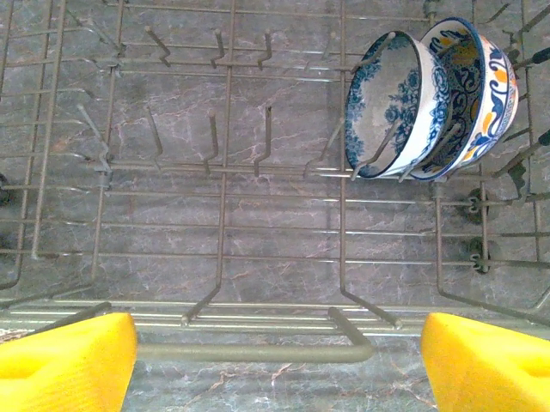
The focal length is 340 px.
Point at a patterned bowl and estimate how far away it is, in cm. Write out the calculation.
Pixel: (493, 89)
Opposite edges: (462, 165), (473, 27)
Size in the image = √((473 − 462)² + (165 − 27)²) = 138 px
Real size ≈ 9.2 cm
Distance from the camera = focal length × real size / size in the image = 340 × 9.2 / 138 = 22.7 cm
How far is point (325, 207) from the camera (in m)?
0.339
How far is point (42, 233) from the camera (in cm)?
32.5
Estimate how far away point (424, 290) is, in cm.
33.1
